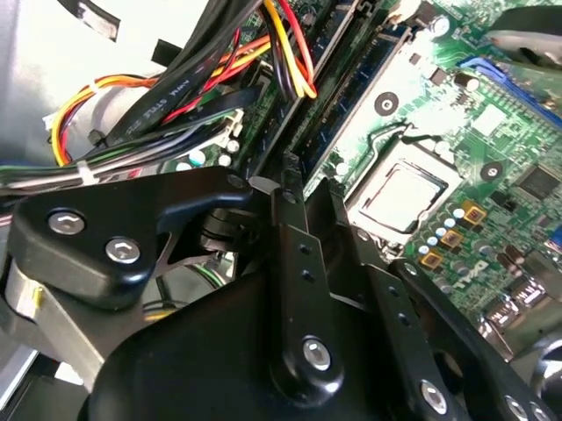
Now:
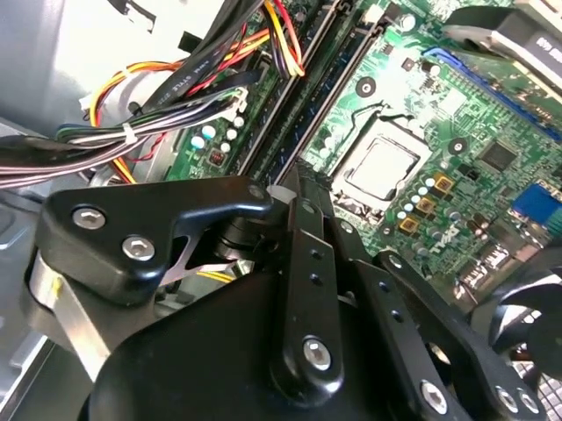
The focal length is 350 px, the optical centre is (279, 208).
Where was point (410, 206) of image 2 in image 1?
[434, 240]
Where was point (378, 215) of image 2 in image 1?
[397, 249]
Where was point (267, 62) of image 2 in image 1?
[267, 76]
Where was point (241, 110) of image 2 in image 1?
[236, 134]
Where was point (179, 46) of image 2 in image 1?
[153, 59]
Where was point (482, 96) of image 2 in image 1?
[524, 114]
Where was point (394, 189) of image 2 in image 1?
[416, 221]
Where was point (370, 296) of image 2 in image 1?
on the gripper
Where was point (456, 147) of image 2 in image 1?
[490, 173]
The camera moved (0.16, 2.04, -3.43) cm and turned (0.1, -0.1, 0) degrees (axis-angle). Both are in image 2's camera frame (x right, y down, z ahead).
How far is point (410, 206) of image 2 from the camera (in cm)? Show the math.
Same point in image 1: (434, 240)
Lens distortion: small
Corrected for the turn = (434, 240) rotated by (-0.1, 0.1, 0) degrees = (435, 241)
Disparity in y = 241 - 206 = 35 px
Pixels from centre = 241 - 208 = 33 px
Depth = (focal length * move down - pixels from centre * move ahead) / disparity = (350 * 2.04 - 33 * (-3.43)) / 35 = (714 - (-113.19)) / 35 = 827.19 / 35 = 23.6 cm
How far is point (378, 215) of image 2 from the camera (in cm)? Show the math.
Same point in image 1: (397, 249)
Lens distortion: small
Corrected for the turn = (397, 249) rotated by (-0.1, 0.1, 0) degrees = (398, 250)
Disparity in y = 250 - 215 = 35 px
Pixels from centre = 250 - 208 = 42 px
Depth = (focal length * move down - pixels from centre * move ahead) / disparity = (350 * 2.04 - 42 * (-3.43)) / 35 = (714 - (-144.06)) / 35 = 858.06 / 35 = 24.5 cm
